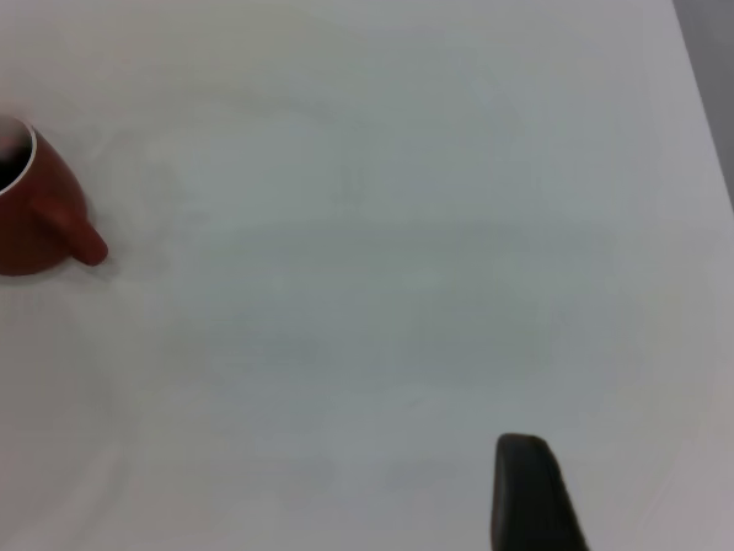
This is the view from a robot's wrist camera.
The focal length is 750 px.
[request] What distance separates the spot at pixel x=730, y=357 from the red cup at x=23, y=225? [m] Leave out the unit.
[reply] 0.476
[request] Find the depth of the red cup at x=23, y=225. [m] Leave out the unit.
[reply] 0.487
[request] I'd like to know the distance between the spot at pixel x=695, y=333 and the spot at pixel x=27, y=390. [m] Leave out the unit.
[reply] 0.451
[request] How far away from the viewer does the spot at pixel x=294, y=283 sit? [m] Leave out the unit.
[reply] 0.537
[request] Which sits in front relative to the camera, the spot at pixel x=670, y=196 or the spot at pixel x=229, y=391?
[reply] spot at pixel x=229, y=391
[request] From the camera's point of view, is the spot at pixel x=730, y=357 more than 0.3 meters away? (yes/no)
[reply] yes
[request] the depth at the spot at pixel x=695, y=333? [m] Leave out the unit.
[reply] 0.519
